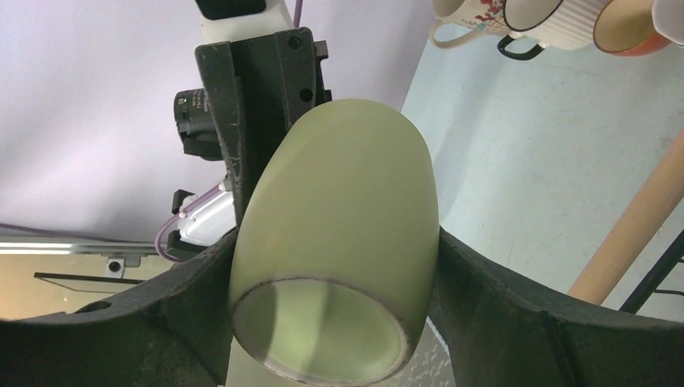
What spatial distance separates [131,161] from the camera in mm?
748

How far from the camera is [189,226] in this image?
1.483 ft

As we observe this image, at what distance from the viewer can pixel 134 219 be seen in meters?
0.819

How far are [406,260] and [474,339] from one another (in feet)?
0.091

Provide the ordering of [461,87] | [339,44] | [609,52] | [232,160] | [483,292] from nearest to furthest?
[483,292] < [232,160] < [609,52] < [461,87] < [339,44]

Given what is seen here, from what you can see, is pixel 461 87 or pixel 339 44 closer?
pixel 461 87

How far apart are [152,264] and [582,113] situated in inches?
36.29

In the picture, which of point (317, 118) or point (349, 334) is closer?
point (349, 334)

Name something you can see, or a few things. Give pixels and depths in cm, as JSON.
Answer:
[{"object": "pale green mug", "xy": [339, 210], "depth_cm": 10.4}]

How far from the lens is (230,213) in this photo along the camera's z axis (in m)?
0.425

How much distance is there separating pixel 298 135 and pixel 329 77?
0.703 metres

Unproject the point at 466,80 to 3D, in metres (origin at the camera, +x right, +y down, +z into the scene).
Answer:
(0.218, -0.203, 0.621)

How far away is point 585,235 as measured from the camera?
1.357ft

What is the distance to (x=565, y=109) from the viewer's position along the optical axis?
449mm

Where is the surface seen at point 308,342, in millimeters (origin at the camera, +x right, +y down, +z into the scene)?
(-11, 46, 108)

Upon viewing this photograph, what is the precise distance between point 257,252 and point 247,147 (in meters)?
0.103

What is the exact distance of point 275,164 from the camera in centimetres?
12.9

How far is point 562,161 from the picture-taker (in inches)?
17.62
